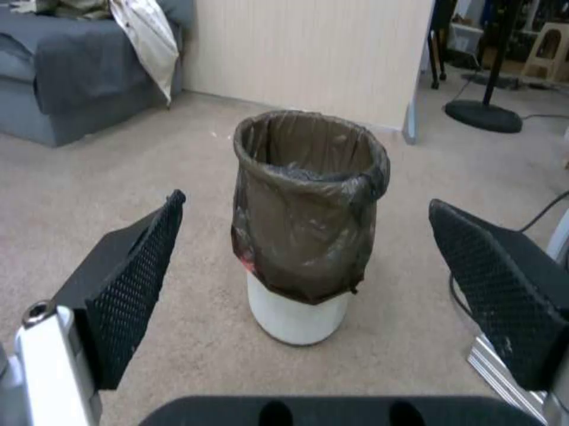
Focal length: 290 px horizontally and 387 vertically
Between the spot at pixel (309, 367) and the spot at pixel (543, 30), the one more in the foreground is the spot at pixel (309, 367).
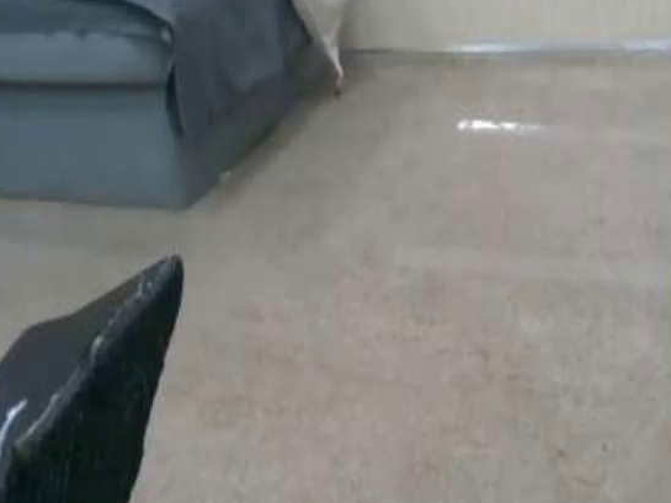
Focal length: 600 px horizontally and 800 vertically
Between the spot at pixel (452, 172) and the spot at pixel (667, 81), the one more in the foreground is the spot at pixel (452, 172).
